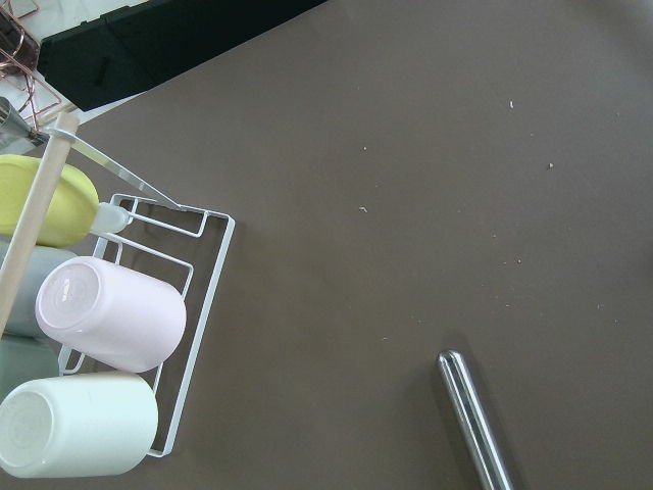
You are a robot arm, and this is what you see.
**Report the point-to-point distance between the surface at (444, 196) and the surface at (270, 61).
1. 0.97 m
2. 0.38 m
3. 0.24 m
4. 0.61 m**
3. 0.24 m

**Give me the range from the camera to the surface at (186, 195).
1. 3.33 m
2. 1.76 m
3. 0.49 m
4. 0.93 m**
3. 0.49 m

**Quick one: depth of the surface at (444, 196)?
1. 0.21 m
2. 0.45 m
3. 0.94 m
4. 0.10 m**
2. 0.45 m

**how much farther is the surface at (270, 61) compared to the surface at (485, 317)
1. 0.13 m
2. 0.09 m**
2. 0.09 m

